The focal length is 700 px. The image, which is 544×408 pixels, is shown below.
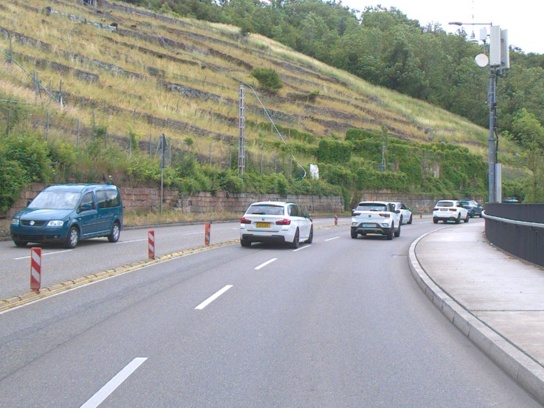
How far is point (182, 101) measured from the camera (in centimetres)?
6595

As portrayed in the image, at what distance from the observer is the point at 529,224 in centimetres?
1536

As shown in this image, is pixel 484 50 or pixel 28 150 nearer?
pixel 28 150

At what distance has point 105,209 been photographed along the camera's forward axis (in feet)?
73.7

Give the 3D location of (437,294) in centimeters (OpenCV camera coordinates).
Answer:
(265, 139, 1108)

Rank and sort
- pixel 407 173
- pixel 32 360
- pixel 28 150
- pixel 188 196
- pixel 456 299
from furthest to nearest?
pixel 407 173 > pixel 188 196 > pixel 28 150 > pixel 456 299 > pixel 32 360

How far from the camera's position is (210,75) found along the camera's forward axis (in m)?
76.8

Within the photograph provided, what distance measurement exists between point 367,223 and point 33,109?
55.0ft

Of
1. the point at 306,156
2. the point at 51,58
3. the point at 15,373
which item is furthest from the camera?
the point at 306,156

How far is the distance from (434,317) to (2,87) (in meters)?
29.3

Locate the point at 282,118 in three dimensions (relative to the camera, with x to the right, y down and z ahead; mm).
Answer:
(1051, -8284, 70798)

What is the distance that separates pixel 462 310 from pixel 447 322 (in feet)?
0.86

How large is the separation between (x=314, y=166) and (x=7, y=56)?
25.3 meters

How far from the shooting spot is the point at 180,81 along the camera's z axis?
226ft

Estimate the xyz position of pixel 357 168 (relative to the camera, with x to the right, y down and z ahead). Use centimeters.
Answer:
(839, -329, 6828)

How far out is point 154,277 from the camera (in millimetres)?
13948

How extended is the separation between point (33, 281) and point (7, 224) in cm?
1104

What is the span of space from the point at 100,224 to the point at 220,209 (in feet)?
69.5

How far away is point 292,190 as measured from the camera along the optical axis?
53.8 m

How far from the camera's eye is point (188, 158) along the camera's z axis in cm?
4043

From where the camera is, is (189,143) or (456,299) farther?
(189,143)

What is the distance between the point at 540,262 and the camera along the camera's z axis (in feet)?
49.0

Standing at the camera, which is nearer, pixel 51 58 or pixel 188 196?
pixel 188 196
